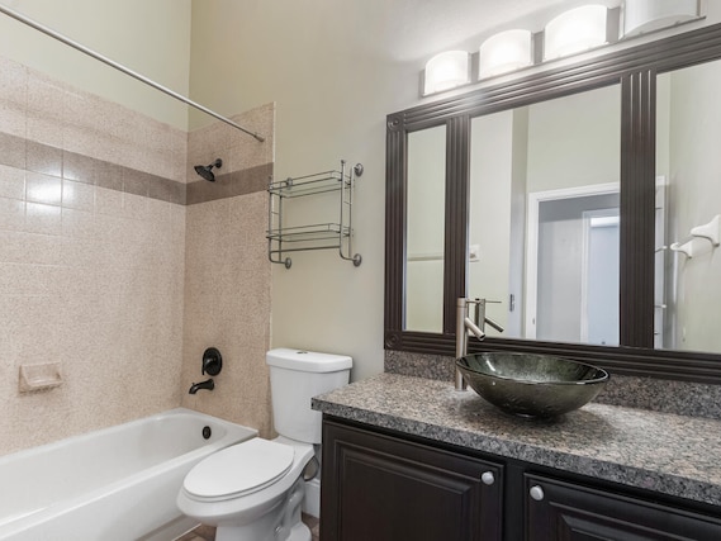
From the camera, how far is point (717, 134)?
1.15 meters

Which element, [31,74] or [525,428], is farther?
[31,74]

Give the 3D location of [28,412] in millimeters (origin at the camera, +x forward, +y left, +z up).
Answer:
(1756, 1586, -678)

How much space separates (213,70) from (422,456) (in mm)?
2523

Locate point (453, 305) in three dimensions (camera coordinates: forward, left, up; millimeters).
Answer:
(1509, -370, -143)

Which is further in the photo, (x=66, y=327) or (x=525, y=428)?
(x=66, y=327)

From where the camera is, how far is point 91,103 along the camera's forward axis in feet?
6.61

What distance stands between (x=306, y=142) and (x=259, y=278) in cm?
78

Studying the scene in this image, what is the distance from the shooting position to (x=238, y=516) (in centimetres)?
128

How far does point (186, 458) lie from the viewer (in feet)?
5.62

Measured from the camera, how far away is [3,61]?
1.68m

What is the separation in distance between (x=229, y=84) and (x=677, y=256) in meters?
2.38

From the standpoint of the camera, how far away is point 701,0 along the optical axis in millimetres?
1144

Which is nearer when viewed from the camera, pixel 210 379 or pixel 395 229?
pixel 395 229

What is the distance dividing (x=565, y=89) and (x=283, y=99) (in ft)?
4.55

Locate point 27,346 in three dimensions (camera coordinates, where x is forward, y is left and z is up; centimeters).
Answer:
(176, 160, -36)

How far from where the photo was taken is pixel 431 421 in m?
1.01

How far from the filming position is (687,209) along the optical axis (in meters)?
1.17

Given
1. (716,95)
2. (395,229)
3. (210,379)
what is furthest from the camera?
(210,379)

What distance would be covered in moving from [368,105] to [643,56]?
1.02 meters

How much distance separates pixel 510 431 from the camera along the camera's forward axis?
0.94 m

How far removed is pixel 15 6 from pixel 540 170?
249 cm

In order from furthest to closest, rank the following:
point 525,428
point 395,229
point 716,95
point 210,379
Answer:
1. point 210,379
2. point 395,229
3. point 716,95
4. point 525,428
